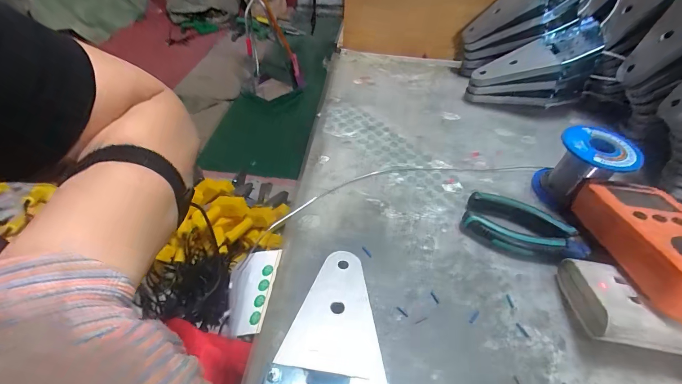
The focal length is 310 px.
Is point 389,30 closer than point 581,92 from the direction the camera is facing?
No

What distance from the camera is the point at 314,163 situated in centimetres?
34.5

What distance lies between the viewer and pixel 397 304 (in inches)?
9.30

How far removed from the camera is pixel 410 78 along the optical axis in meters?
0.474

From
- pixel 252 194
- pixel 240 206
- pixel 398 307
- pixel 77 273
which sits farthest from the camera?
pixel 252 194

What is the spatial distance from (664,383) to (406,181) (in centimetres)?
23.5

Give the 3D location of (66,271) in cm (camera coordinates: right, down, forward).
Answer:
(-12.0, 3.5, 13.6)

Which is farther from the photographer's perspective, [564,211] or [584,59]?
[584,59]

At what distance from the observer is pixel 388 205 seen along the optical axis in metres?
0.306

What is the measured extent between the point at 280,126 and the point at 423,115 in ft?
4.382

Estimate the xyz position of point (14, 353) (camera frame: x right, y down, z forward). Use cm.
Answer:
(-12.1, 6.0, 11.5)

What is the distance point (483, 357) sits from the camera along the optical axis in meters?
0.215

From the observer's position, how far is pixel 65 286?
0.134 meters

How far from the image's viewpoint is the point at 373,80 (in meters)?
0.469

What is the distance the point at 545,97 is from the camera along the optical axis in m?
0.413

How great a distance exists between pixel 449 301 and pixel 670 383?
14.6 cm

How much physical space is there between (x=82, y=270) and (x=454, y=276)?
24.2 cm

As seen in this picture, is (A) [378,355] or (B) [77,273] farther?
(A) [378,355]

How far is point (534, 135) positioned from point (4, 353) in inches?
19.17

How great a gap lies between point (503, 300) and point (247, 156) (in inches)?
66.70

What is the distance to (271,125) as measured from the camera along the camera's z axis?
5.502 feet

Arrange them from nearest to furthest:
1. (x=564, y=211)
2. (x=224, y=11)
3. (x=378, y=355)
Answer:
(x=378, y=355) → (x=564, y=211) → (x=224, y=11)

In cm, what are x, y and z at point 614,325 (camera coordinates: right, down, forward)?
(17.6, 8.6, 20.1)
